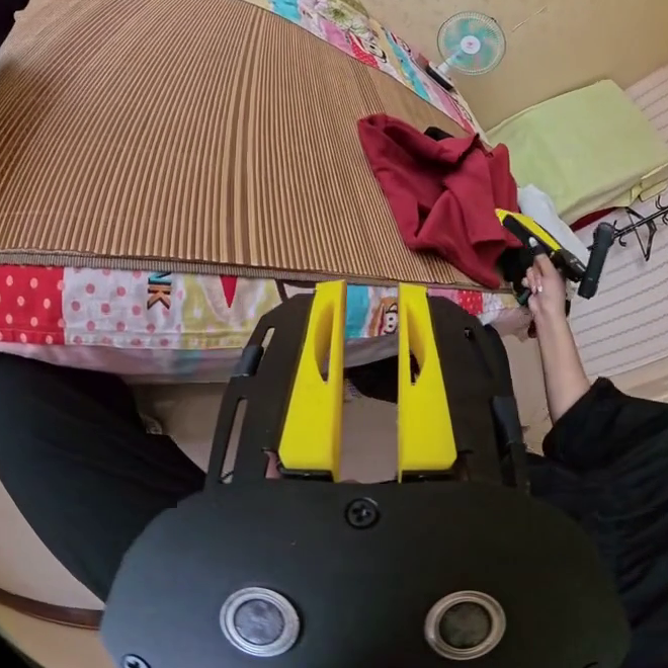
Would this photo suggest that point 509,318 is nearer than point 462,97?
Yes

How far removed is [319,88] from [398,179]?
0.887 ft

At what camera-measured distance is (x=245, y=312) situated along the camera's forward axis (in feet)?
0.888

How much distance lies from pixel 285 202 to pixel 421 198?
263 millimetres

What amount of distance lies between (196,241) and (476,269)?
48.1cm

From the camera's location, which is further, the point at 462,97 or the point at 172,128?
the point at 462,97

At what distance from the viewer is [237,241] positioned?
0.267 m

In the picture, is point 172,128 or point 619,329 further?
point 619,329

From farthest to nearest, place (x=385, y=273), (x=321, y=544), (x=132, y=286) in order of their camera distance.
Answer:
1. (x=385, y=273)
2. (x=132, y=286)
3. (x=321, y=544)

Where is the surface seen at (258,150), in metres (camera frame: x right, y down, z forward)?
(-0.104, -0.229, 0.312)

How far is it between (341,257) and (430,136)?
0.468m

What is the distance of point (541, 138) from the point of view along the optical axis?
1.368 meters

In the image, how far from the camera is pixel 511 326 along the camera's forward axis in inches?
27.91

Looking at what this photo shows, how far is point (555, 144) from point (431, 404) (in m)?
2.370

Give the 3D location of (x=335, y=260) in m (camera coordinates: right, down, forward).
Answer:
(0.001, -0.086, 0.330)

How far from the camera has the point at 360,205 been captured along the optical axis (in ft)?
1.299

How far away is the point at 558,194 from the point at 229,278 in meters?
2.151

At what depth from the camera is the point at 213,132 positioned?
0.279 m

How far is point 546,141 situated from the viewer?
1354 mm

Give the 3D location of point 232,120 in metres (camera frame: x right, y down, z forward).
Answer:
(-0.146, -0.271, 0.298)

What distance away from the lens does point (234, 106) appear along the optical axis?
0.307 m

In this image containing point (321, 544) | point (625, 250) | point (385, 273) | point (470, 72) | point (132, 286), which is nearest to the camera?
point (321, 544)

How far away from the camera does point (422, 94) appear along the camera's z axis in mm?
783
